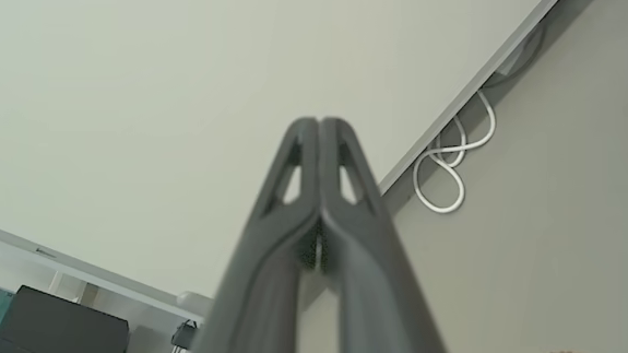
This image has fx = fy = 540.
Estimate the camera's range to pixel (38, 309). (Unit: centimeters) 217.4
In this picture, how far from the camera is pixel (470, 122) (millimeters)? 891
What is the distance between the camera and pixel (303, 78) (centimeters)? 77.7
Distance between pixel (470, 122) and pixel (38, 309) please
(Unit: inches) 76.9
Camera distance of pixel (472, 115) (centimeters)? 89.2
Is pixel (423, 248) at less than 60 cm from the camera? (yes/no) no
